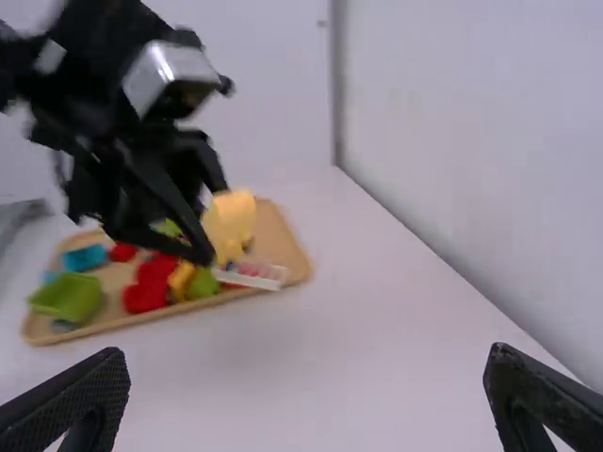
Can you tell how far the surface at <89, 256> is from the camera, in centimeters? The surface at <89, 256> sits about 57.8 centimeters away.
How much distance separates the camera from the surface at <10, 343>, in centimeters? It's about 45.6 centimeters away.
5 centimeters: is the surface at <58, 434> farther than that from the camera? Yes
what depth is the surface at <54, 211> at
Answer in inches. Roughly 30.2 inches from the viewpoint.
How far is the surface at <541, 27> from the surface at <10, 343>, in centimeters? Roughly 69.2 centimeters.
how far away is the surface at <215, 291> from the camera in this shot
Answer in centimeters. The surface at <215, 291> sits about 50.2 centimeters away.
